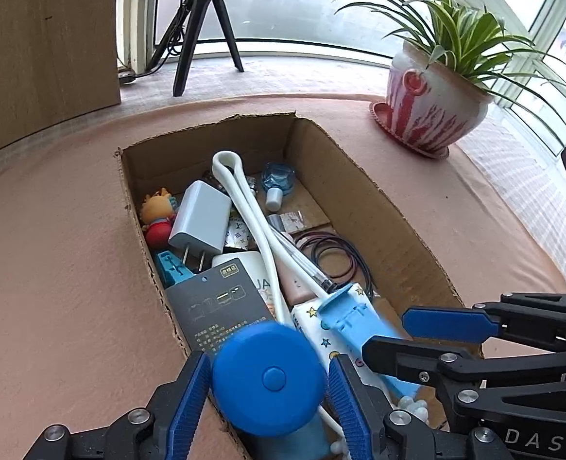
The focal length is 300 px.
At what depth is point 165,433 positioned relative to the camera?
6.3cm

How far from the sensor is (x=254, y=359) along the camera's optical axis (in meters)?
0.112

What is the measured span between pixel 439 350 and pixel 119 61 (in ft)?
1.984

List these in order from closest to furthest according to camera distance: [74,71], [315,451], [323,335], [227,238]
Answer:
1. [315,451]
2. [323,335]
3. [227,238]
4. [74,71]

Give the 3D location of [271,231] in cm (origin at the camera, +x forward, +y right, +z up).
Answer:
(22.0, -0.9, -0.1)

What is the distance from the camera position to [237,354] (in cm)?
11.2

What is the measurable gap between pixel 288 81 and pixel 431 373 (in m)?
0.523

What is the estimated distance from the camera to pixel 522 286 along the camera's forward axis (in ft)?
1.125

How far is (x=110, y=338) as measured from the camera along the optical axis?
0.598 feet

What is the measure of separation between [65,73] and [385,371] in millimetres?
470

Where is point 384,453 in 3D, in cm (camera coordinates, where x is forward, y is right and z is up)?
(6.0, 2.9, -5.8)

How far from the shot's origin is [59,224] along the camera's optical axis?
22.6cm

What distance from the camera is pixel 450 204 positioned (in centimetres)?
39.3

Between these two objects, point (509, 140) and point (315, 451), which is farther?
point (509, 140)

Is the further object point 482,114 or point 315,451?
point 482,114

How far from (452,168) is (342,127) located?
8.52 inches

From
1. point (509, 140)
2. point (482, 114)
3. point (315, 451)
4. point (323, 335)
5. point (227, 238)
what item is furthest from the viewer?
point (509, 140)

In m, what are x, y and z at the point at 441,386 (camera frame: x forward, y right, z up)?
(0.091, 0.062, -0.057)

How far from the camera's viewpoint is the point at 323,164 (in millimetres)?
283

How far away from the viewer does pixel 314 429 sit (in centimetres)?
14.2

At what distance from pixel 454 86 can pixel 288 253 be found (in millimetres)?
347

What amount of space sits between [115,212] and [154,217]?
5.8cm

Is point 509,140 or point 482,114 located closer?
point 482,114
